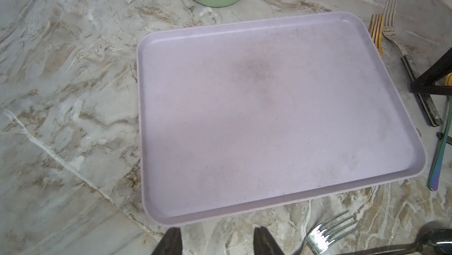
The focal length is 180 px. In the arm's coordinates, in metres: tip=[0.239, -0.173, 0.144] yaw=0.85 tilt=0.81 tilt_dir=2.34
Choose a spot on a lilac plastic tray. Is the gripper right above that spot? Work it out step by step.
Lilac plastic tray: pixel (275, 120)
Where the gripper would land: (212, 213)
Gap right in the picture ≈ 0.090 m
Gap up in the picture ≈ 0.115 m
Picture right, in the arm's axes = (cos(yaw), sin(yaw)) = (cos(0.85), sin(0.85)) = (0.660, 0.751)
Picture up, in the arm's axes = (-sin(yaw), cos(yaw)) = (-0.751, 0.660)
Move = gap right × picture right + gap up × picture up = 0.090 × (0.660, 0.751) + 0.115 × (-0.751, 0.660) = (-0.027, 0.143) m
Target = tip + move = (0.239, -0.173) + (-0.027, 0.143) = (0.212, -0.030) m
Length of the move = √((-0.027)² + 0.143²) = 0.146 m
Lined up (within 0.02 m)? 0.146 ≥ 0.02, so no
